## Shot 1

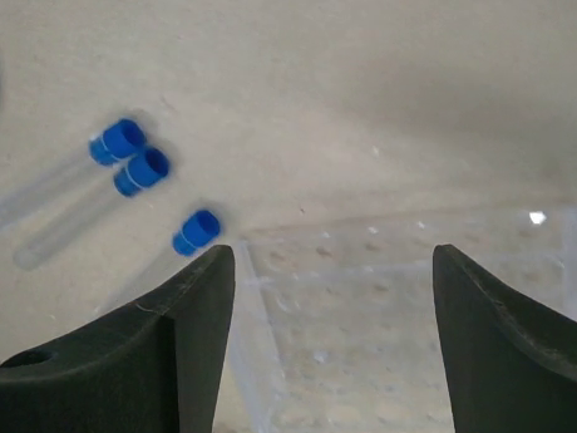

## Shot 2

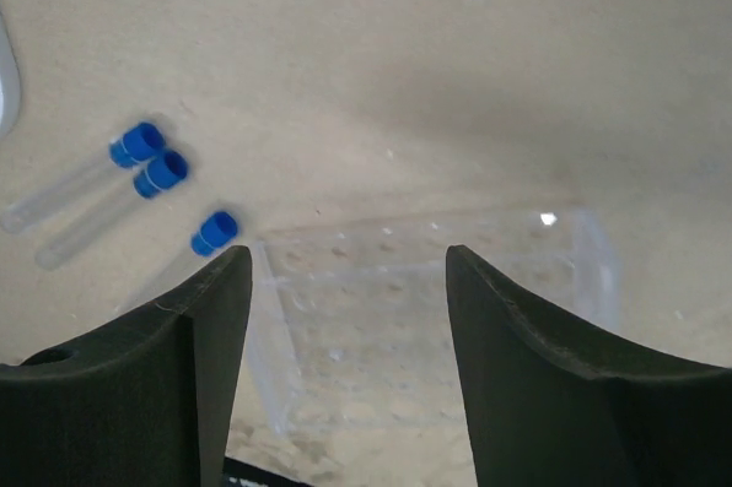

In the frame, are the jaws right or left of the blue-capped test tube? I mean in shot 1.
right
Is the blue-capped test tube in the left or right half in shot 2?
left
